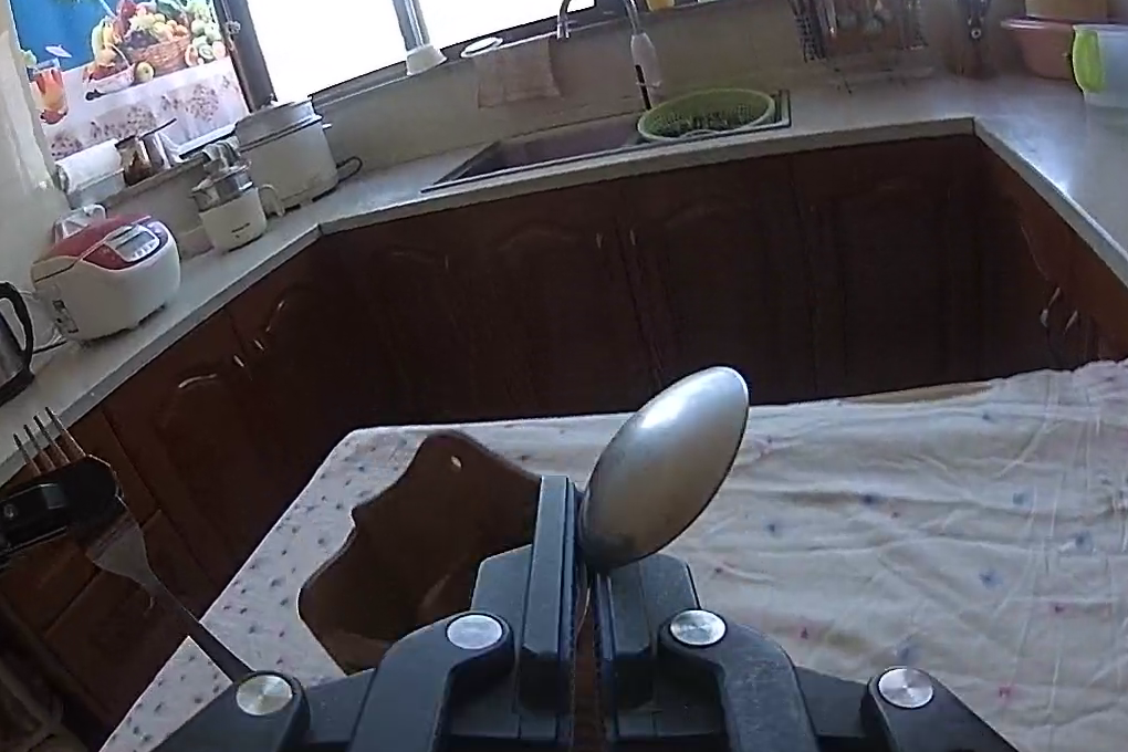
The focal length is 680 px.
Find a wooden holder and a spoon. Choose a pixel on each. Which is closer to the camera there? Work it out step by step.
Wooden holder: at (425, 545), depth ~ 31.5 cm
Spoon: at (668, 468), depth ~ 10.3 cm
Compare the depths: 10.3 < 31.5
Closer: spoon
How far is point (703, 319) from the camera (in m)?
1.375
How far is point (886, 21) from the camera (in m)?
1.281
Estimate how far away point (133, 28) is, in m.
1.674
